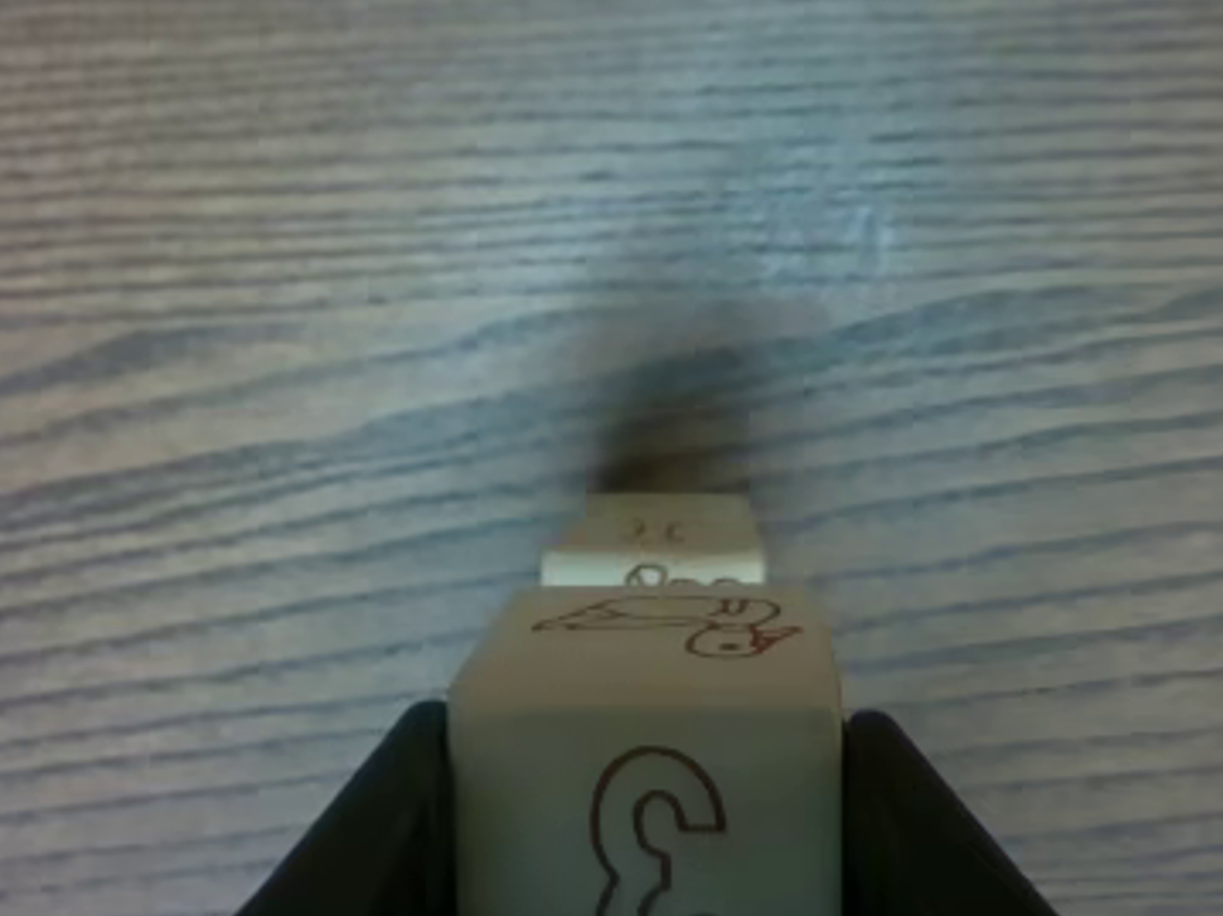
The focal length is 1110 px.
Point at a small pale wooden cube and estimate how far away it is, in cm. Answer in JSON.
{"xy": [645, 696], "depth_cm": 8.1}
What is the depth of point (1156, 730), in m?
0.209
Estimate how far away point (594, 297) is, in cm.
20.9
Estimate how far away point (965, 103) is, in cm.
20.9
